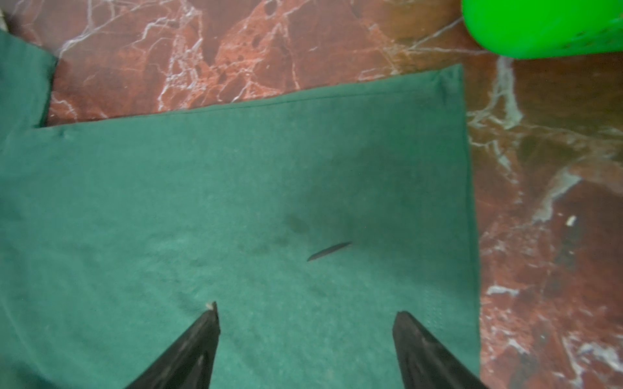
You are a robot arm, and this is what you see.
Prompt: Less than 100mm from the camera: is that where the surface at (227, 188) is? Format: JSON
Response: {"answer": false}

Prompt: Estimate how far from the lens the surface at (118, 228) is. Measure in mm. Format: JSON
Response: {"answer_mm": 192}

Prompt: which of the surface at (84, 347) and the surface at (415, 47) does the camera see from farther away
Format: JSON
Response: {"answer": "surface at (84, 347)"}

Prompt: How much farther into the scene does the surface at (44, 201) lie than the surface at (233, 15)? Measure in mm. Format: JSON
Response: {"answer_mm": 44}

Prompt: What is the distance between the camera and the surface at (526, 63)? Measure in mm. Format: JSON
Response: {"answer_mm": 124}

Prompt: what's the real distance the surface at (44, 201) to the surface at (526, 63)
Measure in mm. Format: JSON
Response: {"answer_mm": 403}

